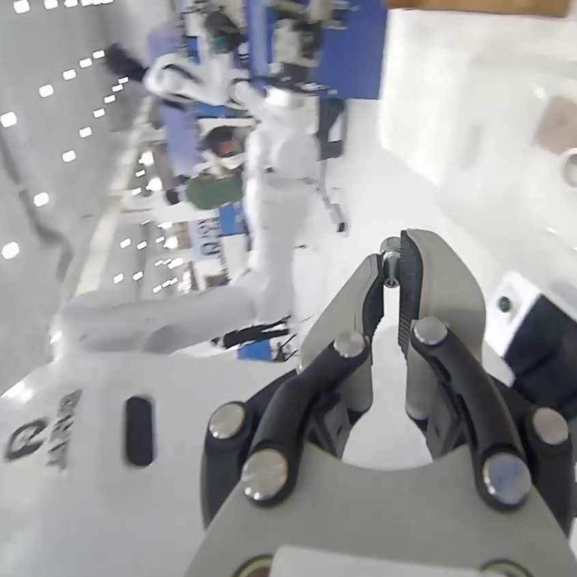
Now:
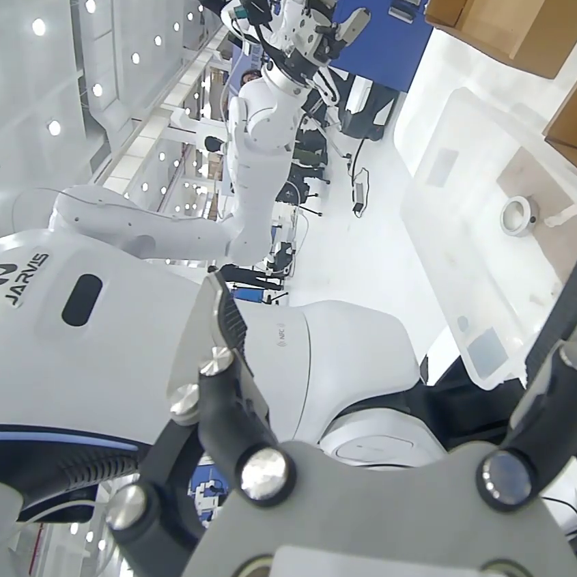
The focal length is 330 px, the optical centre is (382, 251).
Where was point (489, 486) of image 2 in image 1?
on the gripper
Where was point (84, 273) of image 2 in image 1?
[127, 398]
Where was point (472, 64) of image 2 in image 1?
[455, 36]
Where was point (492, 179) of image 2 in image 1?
[527, 142]
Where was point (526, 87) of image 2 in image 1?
[535, 36]
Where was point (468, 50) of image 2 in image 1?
[444, 25]
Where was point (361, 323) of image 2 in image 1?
hidden
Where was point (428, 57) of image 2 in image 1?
[395, 48]
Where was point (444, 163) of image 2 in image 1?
[473, 141]
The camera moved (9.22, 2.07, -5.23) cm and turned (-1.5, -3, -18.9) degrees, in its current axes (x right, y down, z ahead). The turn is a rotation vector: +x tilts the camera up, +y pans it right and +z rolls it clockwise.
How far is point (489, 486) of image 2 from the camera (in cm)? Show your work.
Match in image 1: it moves with the camera, so can't triangulate
Depth ≈ 5.5 cm
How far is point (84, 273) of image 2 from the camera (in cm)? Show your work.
Match in image 1: (127, 398)
Lens distortion: too large to triangulate
Depth ≈ 34.6 cm
